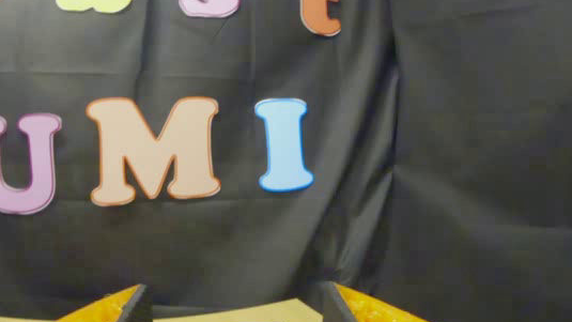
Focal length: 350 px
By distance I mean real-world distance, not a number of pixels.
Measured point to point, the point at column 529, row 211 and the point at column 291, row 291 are 74cm apart.
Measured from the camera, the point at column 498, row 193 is 83cm away.
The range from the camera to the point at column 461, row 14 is 89cm.
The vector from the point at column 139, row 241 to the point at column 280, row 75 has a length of 68cm.
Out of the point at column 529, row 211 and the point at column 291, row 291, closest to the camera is the point at column 529, row 211.
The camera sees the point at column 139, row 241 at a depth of 86cm.
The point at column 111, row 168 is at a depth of 83cm.
